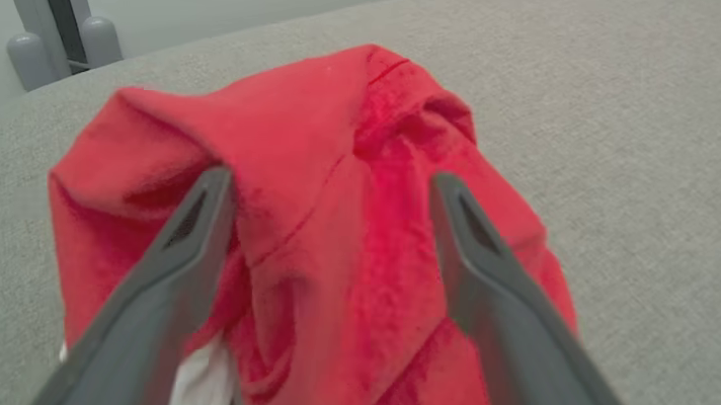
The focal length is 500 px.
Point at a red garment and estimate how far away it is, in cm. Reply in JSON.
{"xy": [331, 131], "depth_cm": 13.2}
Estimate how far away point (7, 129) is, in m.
0.30
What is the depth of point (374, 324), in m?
0.13
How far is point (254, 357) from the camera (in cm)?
13.7
